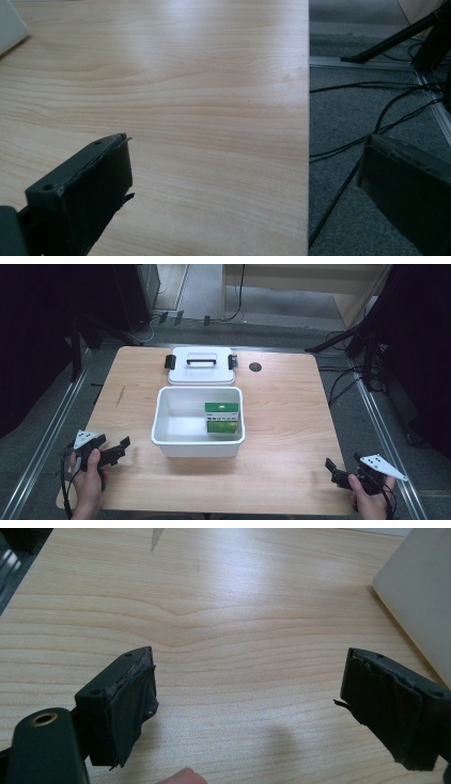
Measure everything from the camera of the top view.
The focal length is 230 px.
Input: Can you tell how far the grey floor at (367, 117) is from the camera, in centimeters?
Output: 101.4 cm.
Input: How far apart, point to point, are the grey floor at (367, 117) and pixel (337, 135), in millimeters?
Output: 187 mm.
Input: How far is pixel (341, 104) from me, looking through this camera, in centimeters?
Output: 107.8 cm.
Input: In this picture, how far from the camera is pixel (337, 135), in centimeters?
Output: 96.0 cm.
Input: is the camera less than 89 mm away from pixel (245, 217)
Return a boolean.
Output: False
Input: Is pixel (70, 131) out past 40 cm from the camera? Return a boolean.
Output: False
